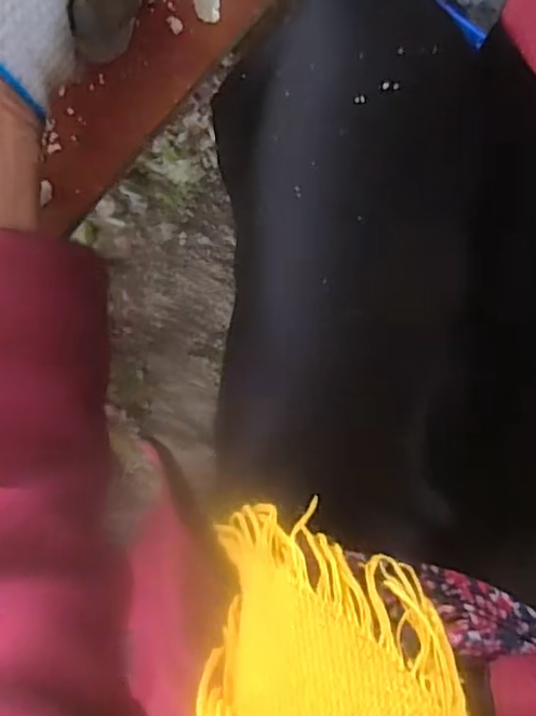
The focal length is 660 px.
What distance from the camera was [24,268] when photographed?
0.928 ft

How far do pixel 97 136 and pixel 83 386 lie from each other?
13.2cm

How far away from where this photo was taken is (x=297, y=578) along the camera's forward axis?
0.186 meters

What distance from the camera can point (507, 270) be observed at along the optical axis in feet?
1.002

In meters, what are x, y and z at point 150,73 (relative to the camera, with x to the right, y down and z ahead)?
(-0.061, -0.149, 0.328)

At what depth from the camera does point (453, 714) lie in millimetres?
147

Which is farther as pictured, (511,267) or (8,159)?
(511,267)

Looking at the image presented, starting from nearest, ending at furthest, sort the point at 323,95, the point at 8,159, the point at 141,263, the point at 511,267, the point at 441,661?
the point at 441,661, the point at 323,95, the point at 8,159, the point at 511,267, the point at 141,263

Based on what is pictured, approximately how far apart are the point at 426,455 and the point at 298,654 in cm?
16.7

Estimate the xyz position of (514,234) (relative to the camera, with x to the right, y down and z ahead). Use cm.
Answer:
(11.5, -5.8, 30.0)

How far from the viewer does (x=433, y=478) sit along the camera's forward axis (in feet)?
1.043

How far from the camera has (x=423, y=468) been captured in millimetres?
318

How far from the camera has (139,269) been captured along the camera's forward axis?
717mm

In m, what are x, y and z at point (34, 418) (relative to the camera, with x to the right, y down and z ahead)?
(-0.102, 0.025, 0.290)

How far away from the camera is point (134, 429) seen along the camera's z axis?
73.5 cm

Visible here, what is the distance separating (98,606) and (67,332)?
4.58 inches

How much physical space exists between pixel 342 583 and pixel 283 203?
0.479 feet

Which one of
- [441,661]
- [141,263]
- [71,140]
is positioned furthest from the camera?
[141,263]

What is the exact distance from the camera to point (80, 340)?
31.0cm

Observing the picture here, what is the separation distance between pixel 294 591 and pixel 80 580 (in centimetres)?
13.2

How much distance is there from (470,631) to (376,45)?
25.3cm

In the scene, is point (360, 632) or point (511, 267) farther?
point (511, 267)

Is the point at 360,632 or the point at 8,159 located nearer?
the point at 360,632
